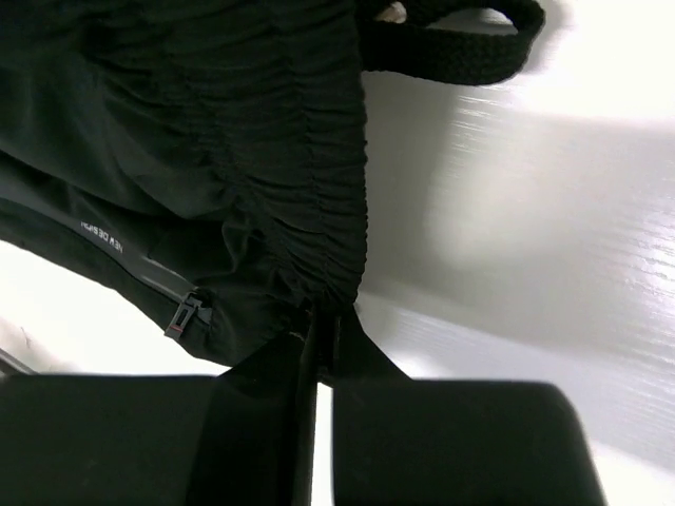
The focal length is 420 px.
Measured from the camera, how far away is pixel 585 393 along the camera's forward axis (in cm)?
12.6

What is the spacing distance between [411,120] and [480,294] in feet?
0.184

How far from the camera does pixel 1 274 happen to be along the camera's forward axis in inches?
13.52

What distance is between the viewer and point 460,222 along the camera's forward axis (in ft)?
0.389

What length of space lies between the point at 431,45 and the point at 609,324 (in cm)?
8.6

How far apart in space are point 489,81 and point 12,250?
1.156ft

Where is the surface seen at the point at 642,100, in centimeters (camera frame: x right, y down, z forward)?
(6.1, -3.1, 8.5)

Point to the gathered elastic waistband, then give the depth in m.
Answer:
(305, 179), 0.117 m

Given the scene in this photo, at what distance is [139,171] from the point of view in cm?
14.9

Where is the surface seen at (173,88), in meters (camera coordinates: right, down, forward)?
(-0.052, -0.048, 0.123)

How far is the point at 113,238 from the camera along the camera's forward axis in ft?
0.621

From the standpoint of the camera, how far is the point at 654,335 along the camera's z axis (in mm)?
107

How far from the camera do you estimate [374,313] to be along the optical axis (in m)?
0.152

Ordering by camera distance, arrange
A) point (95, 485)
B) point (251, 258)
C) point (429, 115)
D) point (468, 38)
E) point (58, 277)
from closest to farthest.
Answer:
point (95, 485), point (468, 38), point (429, 115), point (251, 258), point (58, 277)

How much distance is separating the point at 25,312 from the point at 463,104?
419 mm

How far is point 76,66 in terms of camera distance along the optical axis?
141mm

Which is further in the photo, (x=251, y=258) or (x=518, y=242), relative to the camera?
(x=251, y=258)

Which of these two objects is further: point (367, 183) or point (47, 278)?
point (47, 278)
